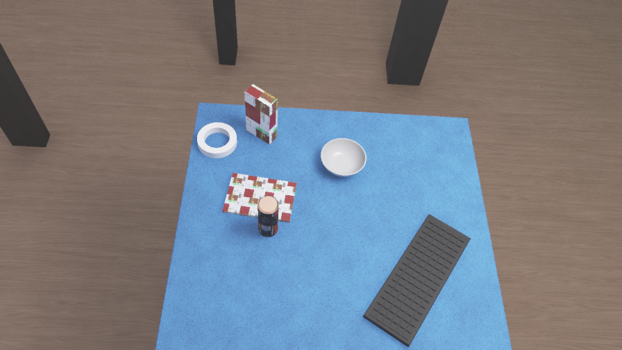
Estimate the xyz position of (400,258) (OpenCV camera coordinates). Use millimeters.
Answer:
(237, 221, 1406)

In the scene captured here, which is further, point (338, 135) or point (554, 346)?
point (554, 346)

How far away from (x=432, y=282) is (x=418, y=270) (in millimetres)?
44

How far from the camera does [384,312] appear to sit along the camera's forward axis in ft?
4.325

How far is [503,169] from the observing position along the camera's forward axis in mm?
2698

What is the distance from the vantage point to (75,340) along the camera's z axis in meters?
2.087

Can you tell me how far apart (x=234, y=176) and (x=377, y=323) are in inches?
22.31

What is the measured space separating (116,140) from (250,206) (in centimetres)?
143.3

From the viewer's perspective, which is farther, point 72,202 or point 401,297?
point 72,202

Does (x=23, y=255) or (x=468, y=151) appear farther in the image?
(x=23, y=255)

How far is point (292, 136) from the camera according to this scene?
1.625 m

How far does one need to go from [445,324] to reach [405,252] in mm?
206

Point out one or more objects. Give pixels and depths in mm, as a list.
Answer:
- book [255, 189]: 1500 mm
- bowl [343, 157]: 1590 mm
- box [261, 114]: 1510 mm

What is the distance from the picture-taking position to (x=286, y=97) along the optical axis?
2866 mm

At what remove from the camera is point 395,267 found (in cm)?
139.2

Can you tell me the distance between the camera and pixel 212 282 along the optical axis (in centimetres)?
134.8

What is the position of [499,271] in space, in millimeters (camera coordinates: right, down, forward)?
(842, 429, 2379)

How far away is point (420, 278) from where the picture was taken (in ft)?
4.513
